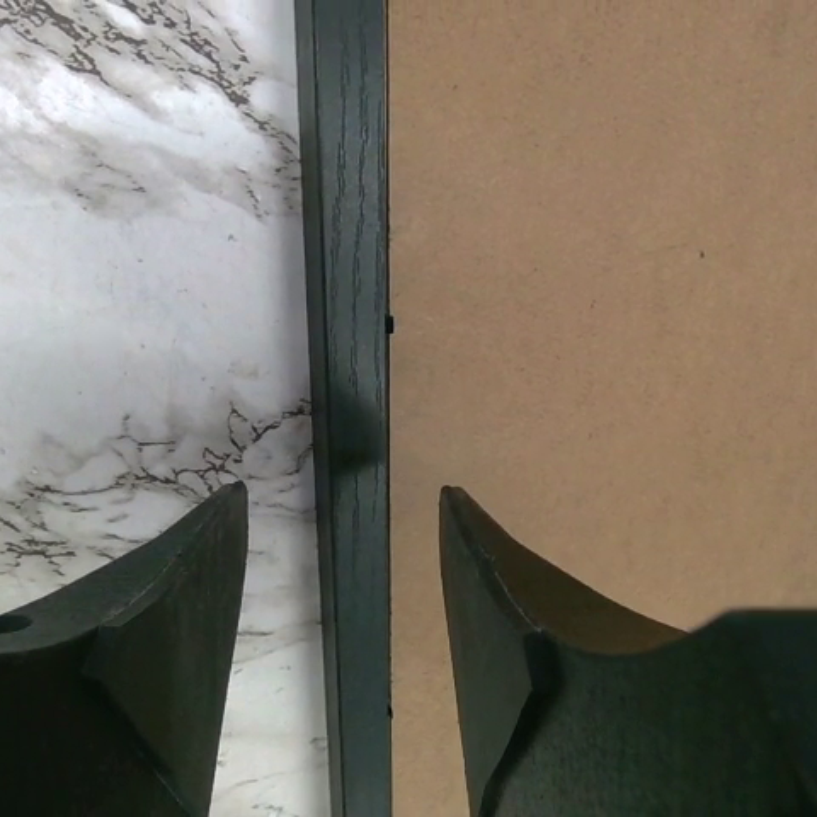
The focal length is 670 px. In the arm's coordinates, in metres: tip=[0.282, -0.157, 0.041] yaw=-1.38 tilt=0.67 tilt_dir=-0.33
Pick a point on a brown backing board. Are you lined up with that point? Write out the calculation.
Brown backing board: pixel (652, 196)
Where the gripper would land if it went straight down: (323, 477)
Error right in the image: about 0.092 m
Error up in the image: about 0.066 m
Image right, in the arm's axes = (cos(yaw), sin(yaw)) = (cos(-1.38), sin(-1.38)) = (0.190, -0.982)
Image up, in the arm's axes = (-sin(yaw), cos(yaw)) = (0.982, 0.190)
Move = error right * image right + error up * image up = 0.092 * (0.190, -0.982) + 0.066 * (0.982, 0.190) = (0.082, -0.078) m
Goal = tip + move = (0.282, -0.157) + (0.082, -0.078) = (0.364, -0.235) m
Length of the move = sqrt(0.082^2 + (-0.078)^2) = 0.113 m
Lined up (within 0.02 m)? 0.113 >= 0.02, so no
